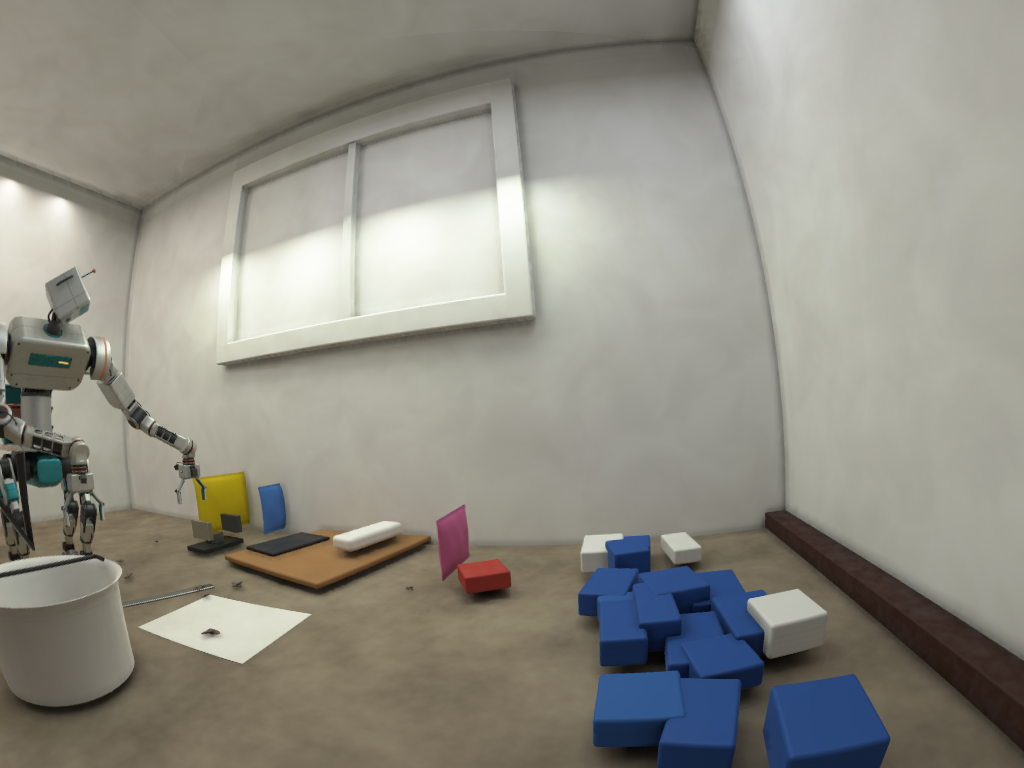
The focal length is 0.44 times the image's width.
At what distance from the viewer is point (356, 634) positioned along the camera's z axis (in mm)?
1063

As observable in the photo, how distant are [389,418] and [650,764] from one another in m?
1.837

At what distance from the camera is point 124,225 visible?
264.5 cm

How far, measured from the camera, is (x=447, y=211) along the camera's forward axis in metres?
2.097

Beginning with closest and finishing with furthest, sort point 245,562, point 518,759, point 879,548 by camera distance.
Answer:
point 518,759 → point 879,548 → point 245,562

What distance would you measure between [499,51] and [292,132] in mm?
1447

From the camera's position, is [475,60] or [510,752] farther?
[475,60]

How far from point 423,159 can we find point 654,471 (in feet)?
6.301

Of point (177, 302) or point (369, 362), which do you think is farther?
point (177, 302)

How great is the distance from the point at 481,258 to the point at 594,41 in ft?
4.656

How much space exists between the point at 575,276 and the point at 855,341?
47.34 inches

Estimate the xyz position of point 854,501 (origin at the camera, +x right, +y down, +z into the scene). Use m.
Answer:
(1.039, 0.357, 1.058)

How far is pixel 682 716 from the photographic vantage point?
1.705 ft

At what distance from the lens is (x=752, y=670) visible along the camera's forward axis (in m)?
0.623

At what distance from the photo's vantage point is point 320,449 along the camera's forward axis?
7.176 ft

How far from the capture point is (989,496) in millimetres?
480

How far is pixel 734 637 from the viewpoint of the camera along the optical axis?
2.423ft

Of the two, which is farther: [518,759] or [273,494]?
[273,494]

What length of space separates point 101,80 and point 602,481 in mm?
3475

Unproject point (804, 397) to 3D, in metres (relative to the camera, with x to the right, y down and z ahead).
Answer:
(1.101, 0.051, 1.448)

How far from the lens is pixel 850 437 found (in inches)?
43.09

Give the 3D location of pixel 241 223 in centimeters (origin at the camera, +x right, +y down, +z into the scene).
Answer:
(-174.3, -103.4, 241.2)

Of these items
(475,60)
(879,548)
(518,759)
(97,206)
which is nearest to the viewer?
(518,759)
